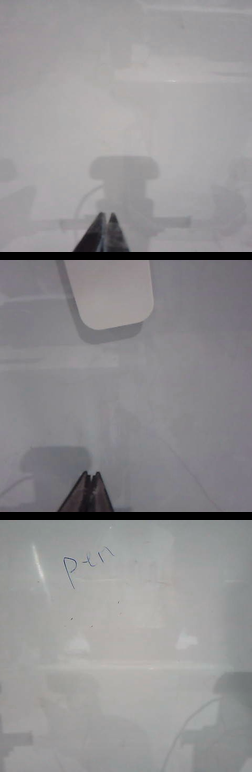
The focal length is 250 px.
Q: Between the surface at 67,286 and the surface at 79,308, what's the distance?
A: 1.9 cm
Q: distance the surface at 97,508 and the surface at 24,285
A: 18.2 cm
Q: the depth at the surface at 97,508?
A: 7.9 cm
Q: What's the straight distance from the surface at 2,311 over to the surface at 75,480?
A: 20.2 cm
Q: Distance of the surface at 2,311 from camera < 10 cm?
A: no
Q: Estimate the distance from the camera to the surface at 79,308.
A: 20.1 cm
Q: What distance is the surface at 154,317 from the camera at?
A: 21.5 cm
